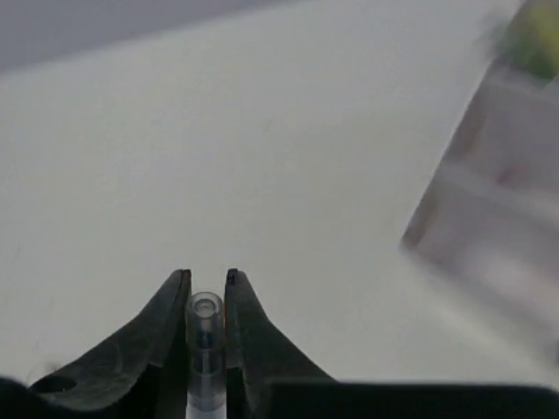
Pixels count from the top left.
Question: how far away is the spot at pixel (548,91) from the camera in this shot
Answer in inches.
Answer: I'd say 11.3 in.

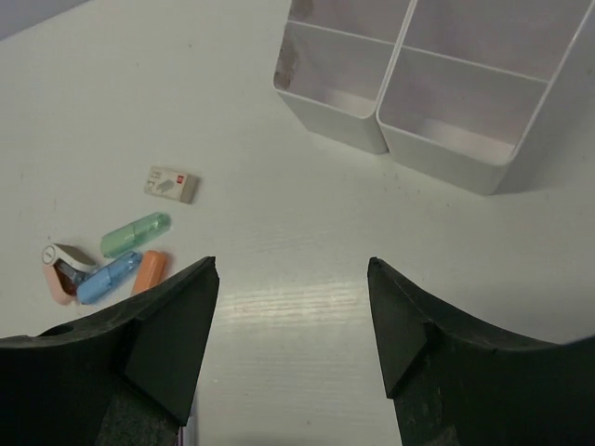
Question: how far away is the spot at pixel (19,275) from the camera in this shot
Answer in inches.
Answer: I'd say 17.7 in.

